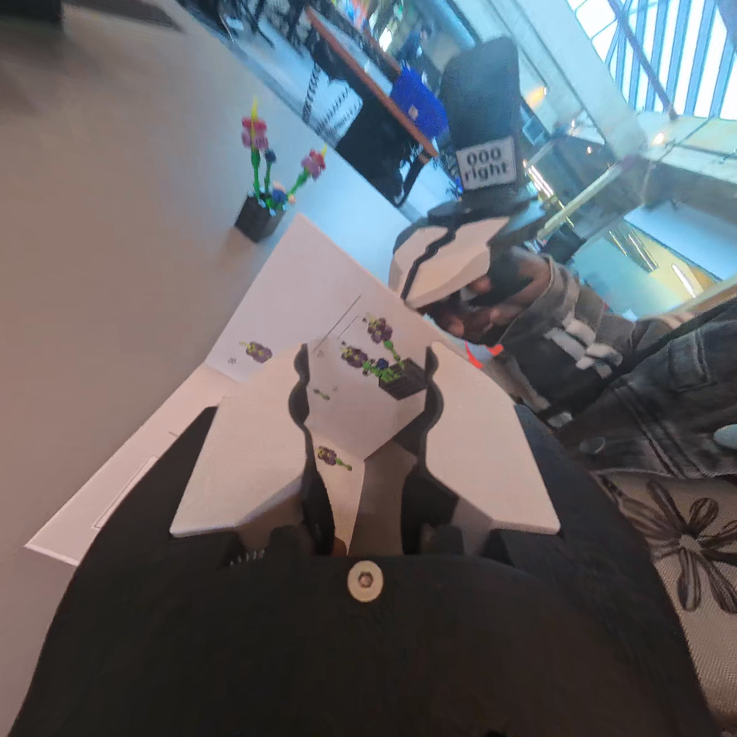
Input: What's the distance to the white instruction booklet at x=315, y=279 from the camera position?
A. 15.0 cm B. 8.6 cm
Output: A
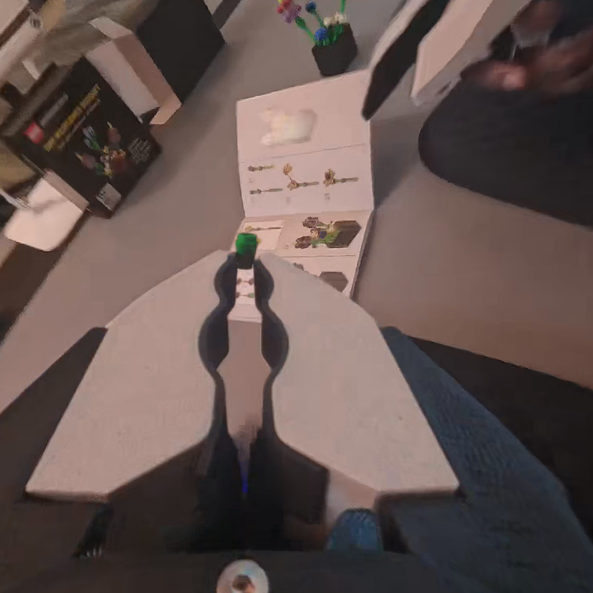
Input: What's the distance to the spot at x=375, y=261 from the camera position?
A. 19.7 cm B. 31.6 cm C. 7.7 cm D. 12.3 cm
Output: B
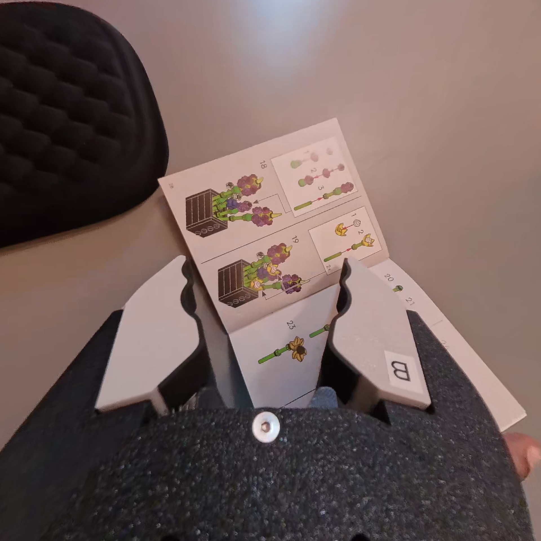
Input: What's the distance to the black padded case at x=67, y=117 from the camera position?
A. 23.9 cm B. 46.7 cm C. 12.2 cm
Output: C
